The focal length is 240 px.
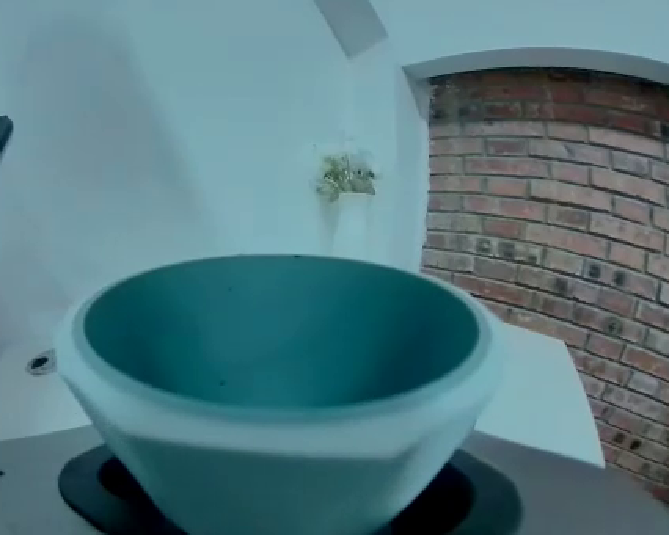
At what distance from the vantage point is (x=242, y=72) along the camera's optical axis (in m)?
0.40

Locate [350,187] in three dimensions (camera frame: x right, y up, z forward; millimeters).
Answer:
(40, 177, 524)

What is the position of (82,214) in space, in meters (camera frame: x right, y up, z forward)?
(-0.384, 0.097, 0.237)

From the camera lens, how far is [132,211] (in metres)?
0.30

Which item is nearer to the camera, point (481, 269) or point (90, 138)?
point (90, 138)

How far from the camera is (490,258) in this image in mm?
638

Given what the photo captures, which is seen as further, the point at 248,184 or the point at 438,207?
the point at 438,207

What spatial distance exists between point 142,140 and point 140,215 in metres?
0.13

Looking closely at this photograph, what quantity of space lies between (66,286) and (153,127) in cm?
30.9

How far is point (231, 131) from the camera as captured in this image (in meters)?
0.41

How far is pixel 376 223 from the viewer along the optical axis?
0.58 m

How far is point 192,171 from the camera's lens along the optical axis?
0.36 metres

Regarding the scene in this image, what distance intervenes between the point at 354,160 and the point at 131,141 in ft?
1.45

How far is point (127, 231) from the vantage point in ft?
0.98

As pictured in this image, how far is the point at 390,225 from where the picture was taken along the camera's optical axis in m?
0.63

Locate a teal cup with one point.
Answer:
(278, 389)

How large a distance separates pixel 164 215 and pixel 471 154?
792mm
